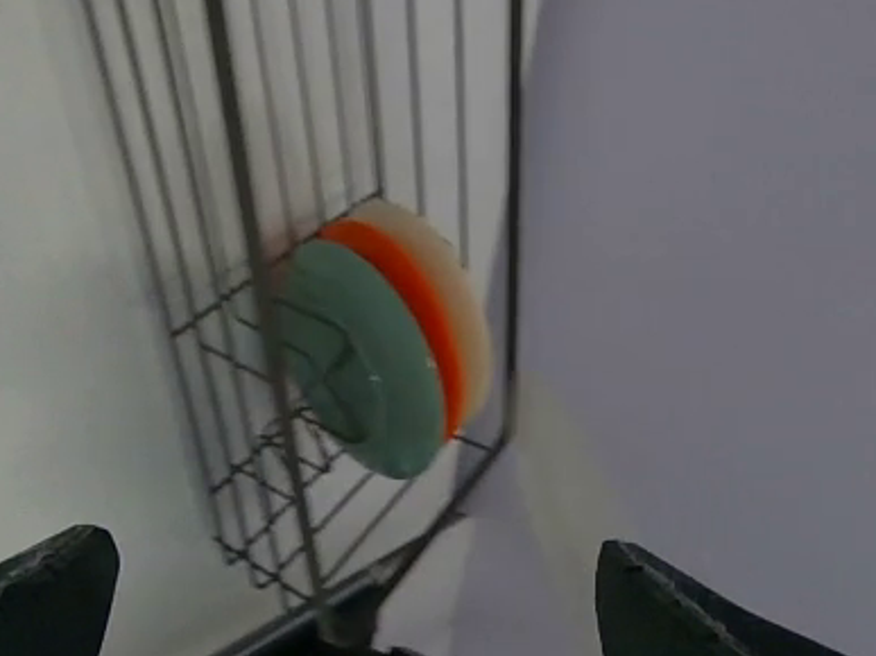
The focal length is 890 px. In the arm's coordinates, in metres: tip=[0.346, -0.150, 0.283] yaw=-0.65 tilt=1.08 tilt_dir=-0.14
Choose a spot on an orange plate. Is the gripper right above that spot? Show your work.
Orange plate: at (363, 238)
Going straight down, the gripper lands: left of the image
Error right in the image ~ 0.318 m
Error up in the image ~ -0.026 m
Image right, in the arm's axes = (cos(yaw), sin(yaw)) = (cos(-0.65), sin(-0.65)) = (0.796, -0.605)
Image up, in the arm's axes = (-sin(yaw), cos(yaw)) = (0.605, 0.796)
Move = error right * image right + error up * image up = 0.318 * (0.796, -0.605) + (-0.026) * (0.605, 0.796) = (0.237, -0.213) m
Goal = tip + move = (0.346, -0.150) + (0.237, -0.213) = (0.583, -0.363) m
Length of the move = sqrt(0.237**2 + (-0.213)**2) = 0.319 m
Lined up (within 0.02 m)? 0.319 >= 0.02, so no
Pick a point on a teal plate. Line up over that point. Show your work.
Teal plate: at (356, 351)
Going straight down, the gripper lands: left of the image
Error right in the image ~ 0.284 m
Error up in the image ~ -0.081 m
Image right, in the arm's axes = (cos(yaw), sin(yaw)) = (cos(-0.65), sin(-0.65)) = (0.796, -0.605)
Image up, in the arm's axes = (-sin(yaw), cos(yaw)) = (0.605, 0.796)
Move = error right * image right + error up * image up = 0.284 * (0.796, -0.605) + (-0.081) * (0.605, 0.796) = (0.177, -0.236) m
Goal = tip + move = (0.346, -0.150) + (0.177, -0.236) = (0.523, -0.386) m
Length of the move = sqrt(0.177**2 + (-0.236)**2) = 0.295 m
Lined up already (within 0.02 m)? 0.295 >= 0.02, so no
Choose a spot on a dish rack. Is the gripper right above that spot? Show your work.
Dish rack: at (306, 57)
Going straight down, the gripper lands: left of the image
Error right in the image ~ 0.352 m
Error up in the image ~ 0.067 m
Image right, in the arm's axes = (cos(yaw), sin(yaw)) = (cos(-0.65), sin(-0.65)) = (0.796, -0.605)
Image up, in the arm's axes = (-sin(yaw), cos(yaw)) = (0.605, 0.796)
Move = error right * image right + error up * image up = 0.352 * (0.796, -0.605) + 0.067 * (0.605, 0.796) = (0.321, -0.160) m
Goal = tip + move = (0.346, -0.150) + (0.321, -0.160) = (0.667, -0.310) m
Length of the move = sqrt(0.321**2 + (-0.160)**2) = 0.359 m
Lined up (within 0.02 m)? 0.359 >= 0.02, so no
